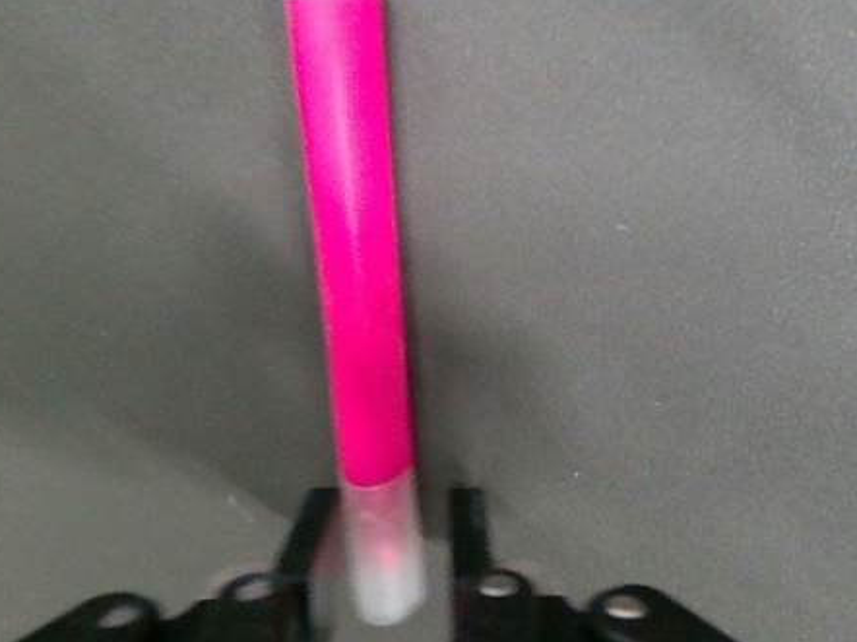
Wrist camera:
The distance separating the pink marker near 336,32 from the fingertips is 11.2 centimeters.
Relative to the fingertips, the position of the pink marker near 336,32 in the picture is higher.
